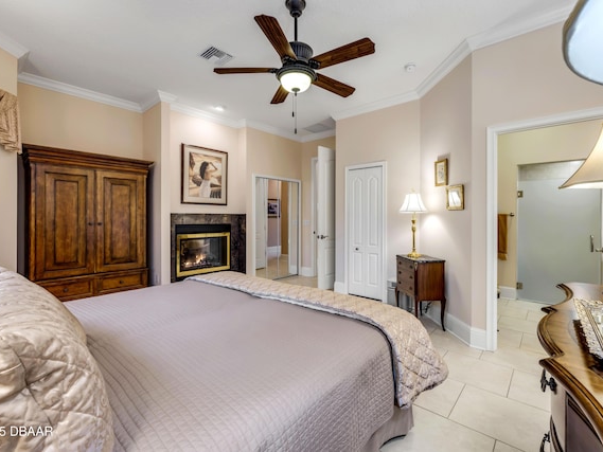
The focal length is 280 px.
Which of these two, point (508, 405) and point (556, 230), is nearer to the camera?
point (508, 405)

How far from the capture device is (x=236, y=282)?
2226mm

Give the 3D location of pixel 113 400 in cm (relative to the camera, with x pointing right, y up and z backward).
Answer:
(-55, -51, -84)

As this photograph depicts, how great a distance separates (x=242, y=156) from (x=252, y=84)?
5.05 ft

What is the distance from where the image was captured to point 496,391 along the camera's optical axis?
2.00 meters

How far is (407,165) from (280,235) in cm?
292

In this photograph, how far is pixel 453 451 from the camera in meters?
1.49

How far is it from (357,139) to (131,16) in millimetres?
3001

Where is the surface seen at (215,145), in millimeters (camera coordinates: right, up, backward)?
(-1396, 1313, -4658)

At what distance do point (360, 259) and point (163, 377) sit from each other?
3590 millimetres

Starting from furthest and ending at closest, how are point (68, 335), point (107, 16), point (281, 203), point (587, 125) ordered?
point (281, 203) > point (587, 125) > point (107, 16) > point (68, 335)

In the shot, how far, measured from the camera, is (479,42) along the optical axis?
2562 millimetres

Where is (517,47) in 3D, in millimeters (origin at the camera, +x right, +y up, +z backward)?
(1852, 1534, -2402)

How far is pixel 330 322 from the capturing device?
1.45m

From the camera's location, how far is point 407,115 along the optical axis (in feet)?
12.4

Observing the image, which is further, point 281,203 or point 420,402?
point 281,203

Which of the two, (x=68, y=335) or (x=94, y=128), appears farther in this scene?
(x=94, y=128)

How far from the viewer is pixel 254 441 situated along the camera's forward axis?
0.74 m

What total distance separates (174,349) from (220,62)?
299 cm

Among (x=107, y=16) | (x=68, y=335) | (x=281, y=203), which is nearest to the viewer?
(x=68, y=335)

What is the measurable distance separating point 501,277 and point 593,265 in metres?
1.01

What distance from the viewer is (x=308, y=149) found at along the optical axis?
19.2 ft

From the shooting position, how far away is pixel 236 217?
15.9ft
